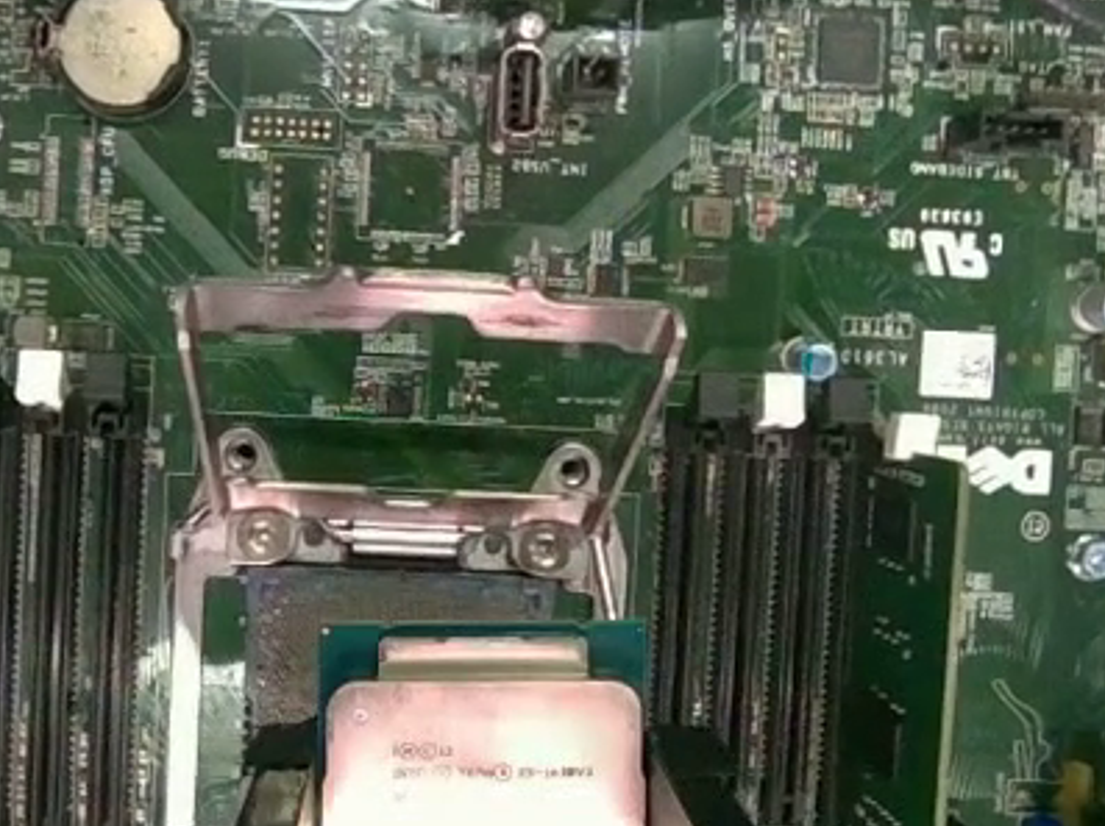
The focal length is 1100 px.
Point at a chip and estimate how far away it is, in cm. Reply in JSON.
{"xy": [853, 45], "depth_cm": 19.0}
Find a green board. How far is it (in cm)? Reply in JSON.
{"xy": [747, 165], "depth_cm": 19.0}
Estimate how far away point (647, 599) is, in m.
0.189
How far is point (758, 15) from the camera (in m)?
0.190
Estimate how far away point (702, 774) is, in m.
0.129
